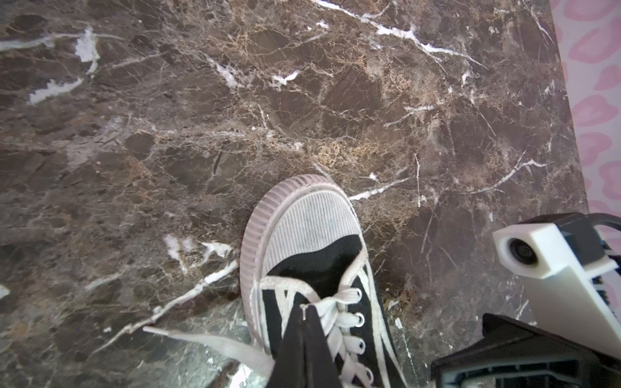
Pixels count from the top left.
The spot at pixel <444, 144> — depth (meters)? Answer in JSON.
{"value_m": 0.259}
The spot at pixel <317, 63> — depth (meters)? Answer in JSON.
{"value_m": 0.202}
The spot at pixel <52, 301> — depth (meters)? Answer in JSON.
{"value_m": 0.124}
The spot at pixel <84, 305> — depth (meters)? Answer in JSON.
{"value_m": 0.129}
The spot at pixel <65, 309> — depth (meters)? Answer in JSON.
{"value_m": 0.126}
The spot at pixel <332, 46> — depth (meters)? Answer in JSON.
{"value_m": 0.210}
